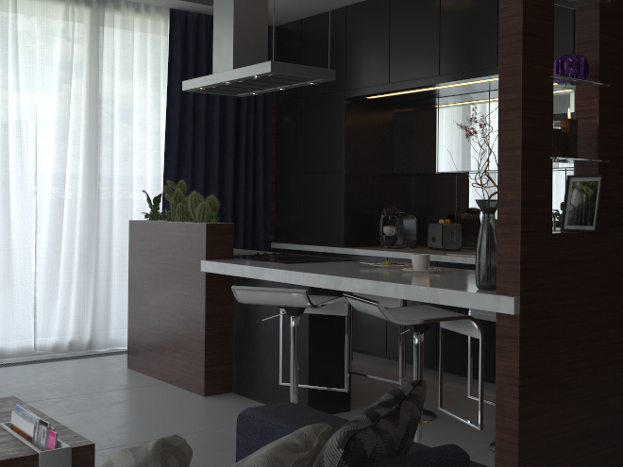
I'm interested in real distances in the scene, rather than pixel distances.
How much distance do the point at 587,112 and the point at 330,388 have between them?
179 cm

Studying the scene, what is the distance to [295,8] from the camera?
246 inches

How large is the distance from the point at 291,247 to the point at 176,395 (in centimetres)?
215

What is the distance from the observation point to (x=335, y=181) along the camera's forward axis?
6231mm

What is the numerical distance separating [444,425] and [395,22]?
287cm

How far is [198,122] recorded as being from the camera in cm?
655

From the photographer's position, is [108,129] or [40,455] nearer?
[40,455]

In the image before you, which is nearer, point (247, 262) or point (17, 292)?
point (247, 262)

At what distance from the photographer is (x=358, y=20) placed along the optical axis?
599 centimetres

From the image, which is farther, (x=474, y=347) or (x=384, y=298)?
(x=474, y=347)

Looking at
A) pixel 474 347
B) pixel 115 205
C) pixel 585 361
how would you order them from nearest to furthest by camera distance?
pixel 585 361 → pixel 474 347 → pixel 115 205

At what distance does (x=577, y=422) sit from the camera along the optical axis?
3.08 m

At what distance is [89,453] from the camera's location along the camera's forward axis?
2601mm

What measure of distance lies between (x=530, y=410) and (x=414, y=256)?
44.2 inches

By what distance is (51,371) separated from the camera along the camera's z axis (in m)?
5.47

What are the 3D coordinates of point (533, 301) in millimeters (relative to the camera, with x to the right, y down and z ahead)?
(787, 241, 2913)

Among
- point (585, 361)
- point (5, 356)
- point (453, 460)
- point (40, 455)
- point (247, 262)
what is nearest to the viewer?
point (453, 460)

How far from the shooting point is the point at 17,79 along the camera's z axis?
5.77m

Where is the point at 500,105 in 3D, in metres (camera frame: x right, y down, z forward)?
(0.68, -0.46, 2.92)

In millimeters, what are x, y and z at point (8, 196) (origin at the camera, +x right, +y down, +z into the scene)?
(-2026, -252, 5766)

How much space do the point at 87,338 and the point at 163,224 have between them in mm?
1501

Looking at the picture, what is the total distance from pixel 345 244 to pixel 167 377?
1.73m

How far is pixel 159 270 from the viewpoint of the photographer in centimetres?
516
